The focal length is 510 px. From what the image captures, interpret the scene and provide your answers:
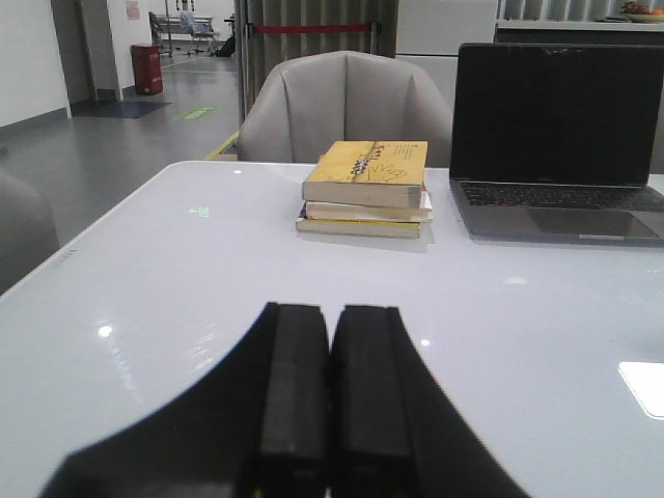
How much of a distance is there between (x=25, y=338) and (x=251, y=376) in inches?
16.70

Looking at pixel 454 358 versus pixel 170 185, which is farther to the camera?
pixel 170 185

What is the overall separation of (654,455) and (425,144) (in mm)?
526

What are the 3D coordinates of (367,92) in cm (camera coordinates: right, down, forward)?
(7.8, -29.8, 113.9)

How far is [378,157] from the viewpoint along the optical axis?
0.71m

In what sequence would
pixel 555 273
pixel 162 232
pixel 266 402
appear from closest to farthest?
1. pixel 266 402
2. pixel 555 273
3. pixel 162 232

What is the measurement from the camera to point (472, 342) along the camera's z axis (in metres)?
0.43

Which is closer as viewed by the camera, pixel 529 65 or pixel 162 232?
pixel 162 232

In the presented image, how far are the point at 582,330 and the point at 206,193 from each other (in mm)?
534

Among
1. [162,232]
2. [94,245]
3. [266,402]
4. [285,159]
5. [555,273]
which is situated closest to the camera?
[266,402]

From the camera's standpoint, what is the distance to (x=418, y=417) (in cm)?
7.9

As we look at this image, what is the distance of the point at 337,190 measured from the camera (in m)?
0.62

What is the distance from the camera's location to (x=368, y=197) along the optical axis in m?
0.61

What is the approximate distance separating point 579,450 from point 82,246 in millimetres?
530

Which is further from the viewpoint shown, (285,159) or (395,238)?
(285,159)

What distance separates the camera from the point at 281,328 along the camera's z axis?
105 mm

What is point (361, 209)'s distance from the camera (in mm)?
624

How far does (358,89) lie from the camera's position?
3.758 ft

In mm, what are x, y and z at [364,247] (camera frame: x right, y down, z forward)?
(38, 25, 598)

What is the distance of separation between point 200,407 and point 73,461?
0.76 inches

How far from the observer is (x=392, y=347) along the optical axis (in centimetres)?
9.8

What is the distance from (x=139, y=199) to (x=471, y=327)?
0.51m

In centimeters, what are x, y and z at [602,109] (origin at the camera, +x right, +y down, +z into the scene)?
(40.2, -17.4, 76.6)
